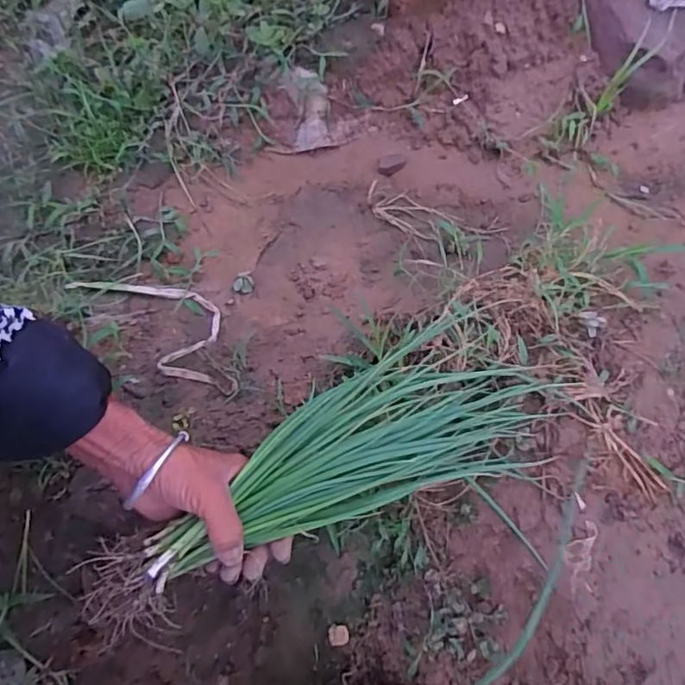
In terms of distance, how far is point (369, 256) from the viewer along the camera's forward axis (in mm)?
683

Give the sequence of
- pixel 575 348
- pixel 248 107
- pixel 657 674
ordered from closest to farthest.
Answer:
pixel 657 674 < pixel 575 348 < pixel 248 107

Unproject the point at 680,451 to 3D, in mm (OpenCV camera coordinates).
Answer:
(299, 97, 494)

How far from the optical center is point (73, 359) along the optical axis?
0.382 meters

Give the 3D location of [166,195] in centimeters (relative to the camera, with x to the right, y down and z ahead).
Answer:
(-21.8, -18.2, 69.0)

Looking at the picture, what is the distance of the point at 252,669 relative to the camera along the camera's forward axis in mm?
475

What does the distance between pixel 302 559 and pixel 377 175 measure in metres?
0.472

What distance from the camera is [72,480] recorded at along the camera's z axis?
48.2 centimetres

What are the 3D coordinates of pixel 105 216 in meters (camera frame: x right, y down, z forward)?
(-0.280, -0.148, 0.660)

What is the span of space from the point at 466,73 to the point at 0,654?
77.4 centimetres

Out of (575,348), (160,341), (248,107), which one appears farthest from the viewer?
(248,107)

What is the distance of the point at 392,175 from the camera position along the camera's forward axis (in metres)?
0.718

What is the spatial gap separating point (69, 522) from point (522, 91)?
69.9 cm

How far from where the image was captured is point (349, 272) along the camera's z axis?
0.666 meters

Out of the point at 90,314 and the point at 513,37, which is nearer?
the point at 90,314

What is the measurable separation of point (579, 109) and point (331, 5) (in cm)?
33.3

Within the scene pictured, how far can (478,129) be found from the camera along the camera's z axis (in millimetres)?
707

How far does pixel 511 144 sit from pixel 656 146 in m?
0.208

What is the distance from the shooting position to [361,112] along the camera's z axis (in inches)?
27.92

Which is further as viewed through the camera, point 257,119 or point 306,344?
point 257,119

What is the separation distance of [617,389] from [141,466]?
41.3 centimetres

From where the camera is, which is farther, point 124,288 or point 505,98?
point 505,98

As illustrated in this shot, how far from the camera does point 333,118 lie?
703mm
